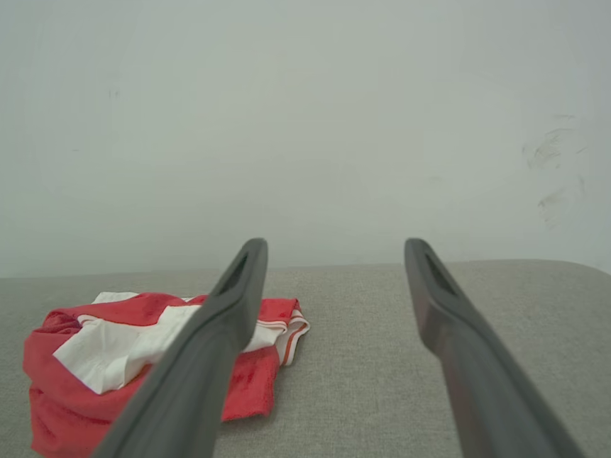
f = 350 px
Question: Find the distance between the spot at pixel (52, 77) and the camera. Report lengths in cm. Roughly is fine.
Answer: 61 cm

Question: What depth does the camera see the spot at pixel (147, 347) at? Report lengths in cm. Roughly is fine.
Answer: 23 cm

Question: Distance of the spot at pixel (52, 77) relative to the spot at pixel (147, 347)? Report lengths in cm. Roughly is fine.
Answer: 62 cm

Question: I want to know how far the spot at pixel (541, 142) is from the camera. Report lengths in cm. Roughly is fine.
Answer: 55 cm

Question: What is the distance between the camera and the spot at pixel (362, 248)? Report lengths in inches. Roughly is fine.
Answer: 26 in

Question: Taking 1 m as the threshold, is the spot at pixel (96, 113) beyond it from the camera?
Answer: No

